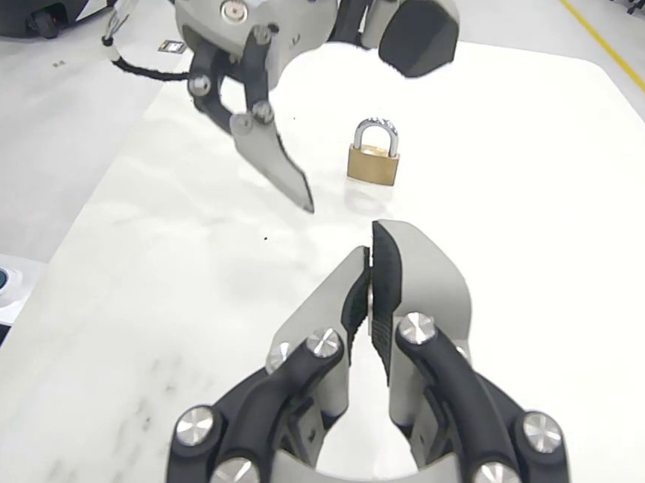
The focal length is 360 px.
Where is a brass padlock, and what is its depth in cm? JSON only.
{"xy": [369, 163], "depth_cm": 31.2}
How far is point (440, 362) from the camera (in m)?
0.079
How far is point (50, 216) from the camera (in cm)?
108.5
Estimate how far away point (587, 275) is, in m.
0.284
